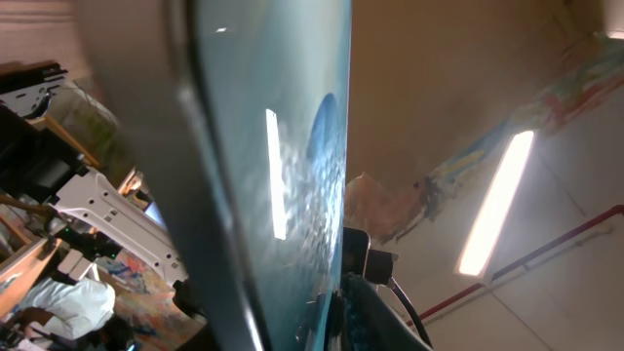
(1) Compute the norm of the vector from the point at 545,77 to the point at 427,81. (in feet)
Solution: 1.0 ft
(2) what depth is the point at 512,161 at
(in feet)
Solution: 7.7 ft
(3) Work out how far the point at 545,77 is from the camera's viewpoint. (in feet)
Solution: 2.7 ft
